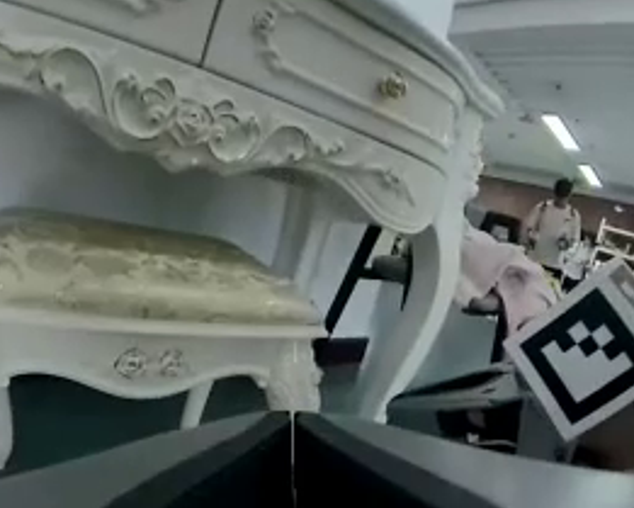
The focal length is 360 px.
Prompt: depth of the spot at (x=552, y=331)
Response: About 0.177 meters.

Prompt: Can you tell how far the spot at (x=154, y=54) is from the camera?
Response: About 0.260 meters.

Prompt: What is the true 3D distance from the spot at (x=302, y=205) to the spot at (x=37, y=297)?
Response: About 0.691 meters.

